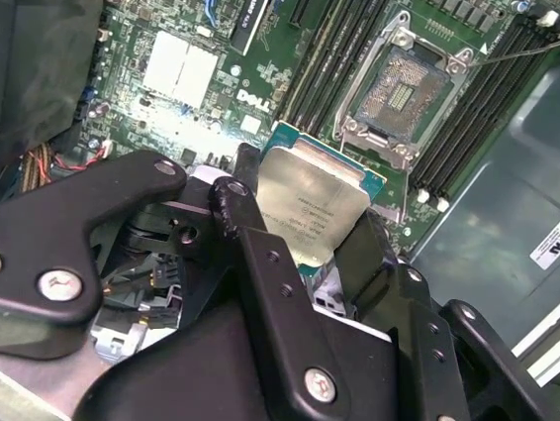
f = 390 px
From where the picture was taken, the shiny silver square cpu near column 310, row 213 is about 14.4cm away.
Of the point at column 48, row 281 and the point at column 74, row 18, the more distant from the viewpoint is the point at column 74, row 18.
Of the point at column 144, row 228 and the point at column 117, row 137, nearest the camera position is the point at column 144, row 228.
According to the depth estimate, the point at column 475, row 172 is 32.9cm from the camera.
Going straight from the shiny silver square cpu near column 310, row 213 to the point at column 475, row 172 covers 24.3cm.
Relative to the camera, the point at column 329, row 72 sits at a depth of 28.9cm.
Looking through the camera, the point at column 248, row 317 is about 7.4cm away.
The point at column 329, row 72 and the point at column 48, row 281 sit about 26.5cm from each other.
